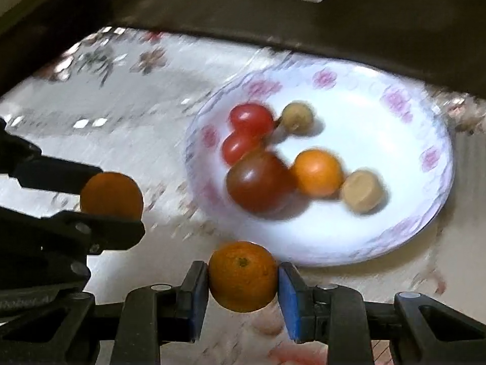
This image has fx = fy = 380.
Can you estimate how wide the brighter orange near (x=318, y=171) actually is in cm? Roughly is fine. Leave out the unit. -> 3
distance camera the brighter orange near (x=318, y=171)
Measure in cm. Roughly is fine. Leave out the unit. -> 23
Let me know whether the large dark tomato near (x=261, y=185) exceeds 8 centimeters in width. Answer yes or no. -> No
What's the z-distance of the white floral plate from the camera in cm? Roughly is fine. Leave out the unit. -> 27
